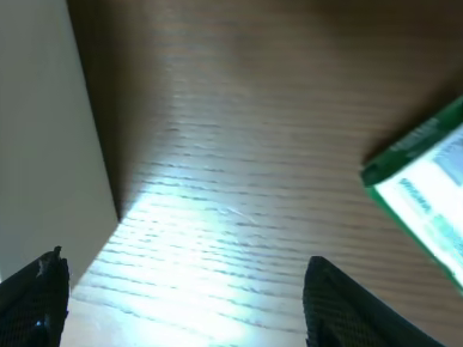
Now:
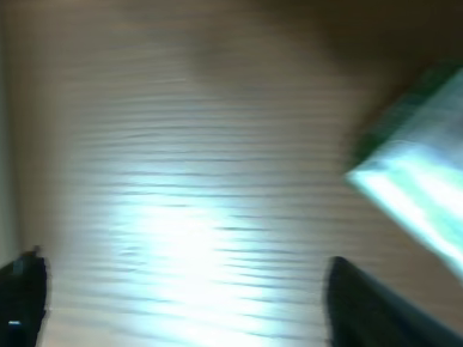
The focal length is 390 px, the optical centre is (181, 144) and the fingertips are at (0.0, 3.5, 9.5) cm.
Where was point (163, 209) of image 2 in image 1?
[184, 201]
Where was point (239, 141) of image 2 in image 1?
[266, 145]
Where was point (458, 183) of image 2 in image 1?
out of view
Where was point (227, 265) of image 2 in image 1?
[235, 257]
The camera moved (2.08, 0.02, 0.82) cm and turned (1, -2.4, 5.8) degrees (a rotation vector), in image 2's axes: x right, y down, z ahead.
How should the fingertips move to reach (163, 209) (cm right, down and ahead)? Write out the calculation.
Match in image 1: (184, 201)
Lens distortion: small
Without the rotation = (184, 201) rotated by (-1, 2.4, -5.8) degrees = (206, 207)
Shift in x = 206 − 163 = 43 px
Pixels from centre = 206 − 181 = 25 px
Depth = (focal length × move right − pixels from centre × move ahead) / shift = (390 × 2.08 − 25 × 0.82) / 43 = (811.2 − 20.5) / 43 = 790.7 / 43 = 18.4 cm
Right of the camera = (x − centre x) × depth / focal length = (163 − 181) × 18.4 / 390 = -0.8 cm
Down from the camera = (y − centre y) × depth / focal length = (209 − 144) × 18.4 / 390 = 3.1 cm
From the fingertips = (right, down, depth) − fingertips = (-0.8, 3.1, 18.4) − (0.0, 3.5, 9.5) = (-0.8, -0.4, 8.9) cm
Between the fingers? no
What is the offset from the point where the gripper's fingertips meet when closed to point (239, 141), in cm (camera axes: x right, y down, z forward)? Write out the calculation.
Match in image 1: (266, 145)
Lens distortion: small
Without the rotation = (266, 145) rotated by (-1, 2.4, -5.8) degrees = (283, 142)
Shift in x = 283 − 239 = 44 px
Pixels from centre = 283 − 181 = 102 px
Depth = (focal length × move right − pixels from centre × move ahead) / shift = (390 × 2.08 − 102 × 0.82) / 44 = (811.2 − 83.64) / 44 = 727.56 / 44 = 16.5 cm
Right of the camera = (x − centre x) × depth / focal length = (239 − 181) × 16.5 / 390 = 2.5 cm
Down from the camera = (y − centre y) × depth / focal length = (141 − 144) × 16.5 / 390 = -0.1 cm
From the fingertips = (right, down, depth) − fingertips = (2.5, -0.1, 16.5) − (0.0, 3.5, 9.5) = (2.5, -3.6, 7.0) cm
Between the fingers? no
